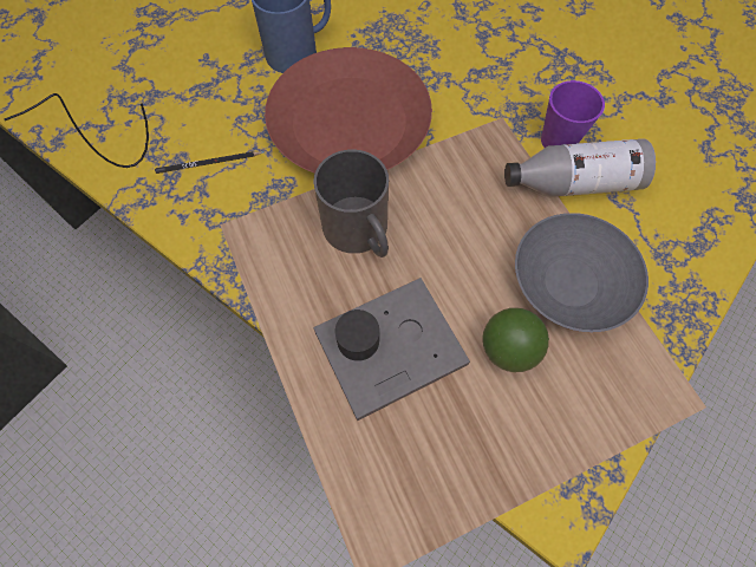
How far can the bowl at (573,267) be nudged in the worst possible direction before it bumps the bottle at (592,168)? 3.5 cm
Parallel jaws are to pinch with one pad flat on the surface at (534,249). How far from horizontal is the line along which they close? 51°
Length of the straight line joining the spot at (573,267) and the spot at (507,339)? 16.8 cm
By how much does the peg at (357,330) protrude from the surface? 3.5 cm
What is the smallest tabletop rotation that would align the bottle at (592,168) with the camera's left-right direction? 5°
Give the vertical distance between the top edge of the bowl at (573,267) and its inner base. 3.6 cm
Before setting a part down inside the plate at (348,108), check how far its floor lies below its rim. 2.4 cm
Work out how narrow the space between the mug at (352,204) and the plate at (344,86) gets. 1.0 cm
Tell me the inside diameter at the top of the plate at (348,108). 22.7 cm
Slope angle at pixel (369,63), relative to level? 35°
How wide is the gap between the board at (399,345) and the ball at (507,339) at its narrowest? 2.0 cm
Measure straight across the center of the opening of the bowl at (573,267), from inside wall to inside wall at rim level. 14.8 cm
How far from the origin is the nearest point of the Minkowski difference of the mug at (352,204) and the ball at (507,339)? 13.9 cm
